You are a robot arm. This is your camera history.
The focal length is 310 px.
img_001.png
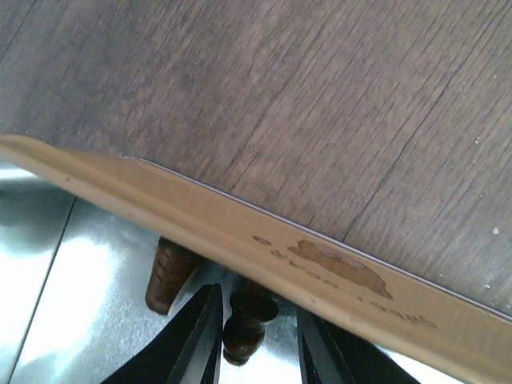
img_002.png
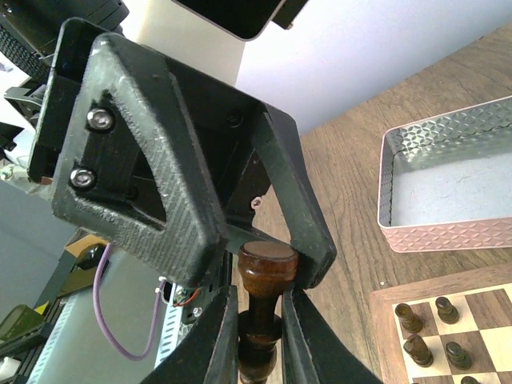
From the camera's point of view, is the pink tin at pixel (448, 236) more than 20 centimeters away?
Yes
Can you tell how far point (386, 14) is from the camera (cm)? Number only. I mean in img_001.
9.6
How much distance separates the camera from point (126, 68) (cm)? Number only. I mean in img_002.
8.6
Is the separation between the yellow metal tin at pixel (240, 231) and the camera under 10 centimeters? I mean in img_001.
Yes
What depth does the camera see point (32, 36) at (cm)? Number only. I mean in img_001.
12.0
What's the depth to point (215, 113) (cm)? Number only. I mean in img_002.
13.3
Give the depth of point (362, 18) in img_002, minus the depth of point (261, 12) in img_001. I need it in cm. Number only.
47.4
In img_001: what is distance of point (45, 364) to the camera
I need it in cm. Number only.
12.1
